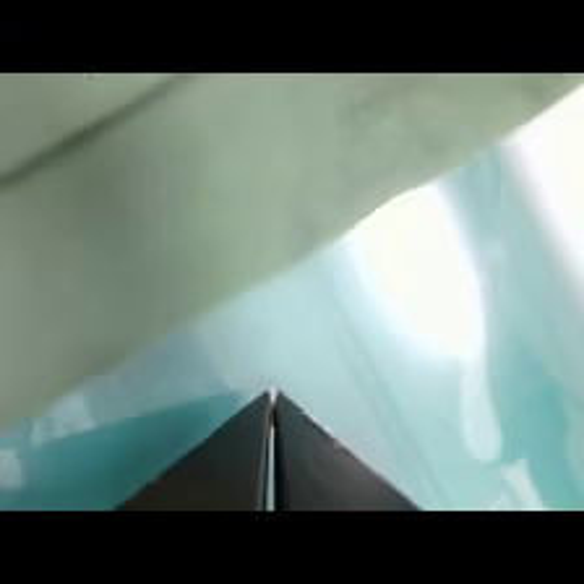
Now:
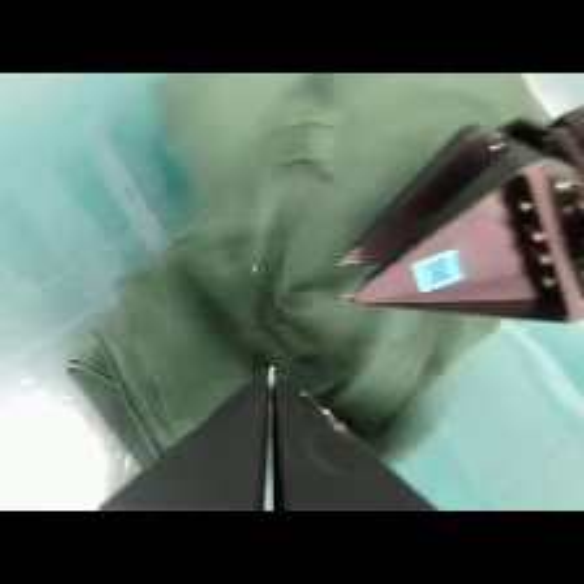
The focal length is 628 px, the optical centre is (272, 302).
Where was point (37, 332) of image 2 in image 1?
out of view
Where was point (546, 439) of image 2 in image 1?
out of view
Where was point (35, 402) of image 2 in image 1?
out of view
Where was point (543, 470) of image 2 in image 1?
out of view
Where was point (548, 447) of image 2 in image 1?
out of view
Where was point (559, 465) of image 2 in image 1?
out of view
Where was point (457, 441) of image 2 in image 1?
out of view
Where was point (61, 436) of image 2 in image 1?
out of view
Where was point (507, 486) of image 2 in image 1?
out of view
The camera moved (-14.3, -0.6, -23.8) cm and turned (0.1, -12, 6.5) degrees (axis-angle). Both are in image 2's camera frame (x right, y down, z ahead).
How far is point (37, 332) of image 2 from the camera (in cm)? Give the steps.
Same point in image 1: out of view, so can't triangulate
Depth by eye ≈ 36.8 cm
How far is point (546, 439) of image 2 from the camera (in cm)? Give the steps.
Same point in image 1: out of view, so can't triangulate
Depth by eye ≈ 42.1 cm
